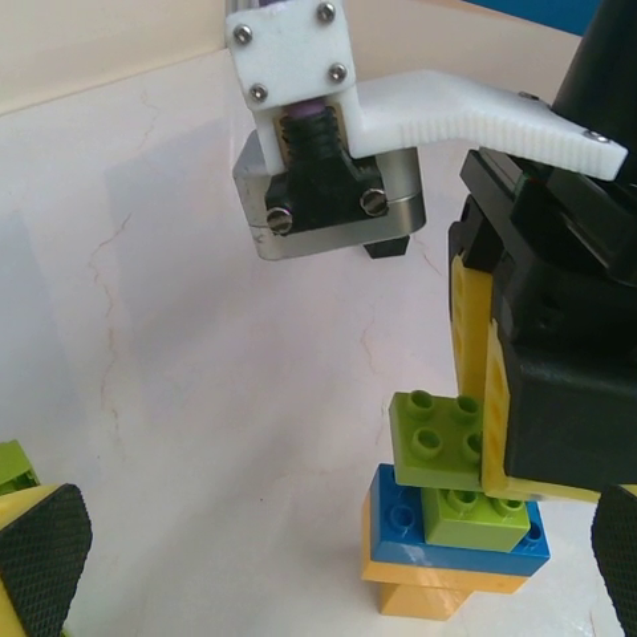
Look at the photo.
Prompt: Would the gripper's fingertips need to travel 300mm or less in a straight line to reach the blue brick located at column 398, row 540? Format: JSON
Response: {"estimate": true}

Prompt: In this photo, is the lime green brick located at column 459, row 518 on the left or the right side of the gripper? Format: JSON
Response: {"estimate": "right"}

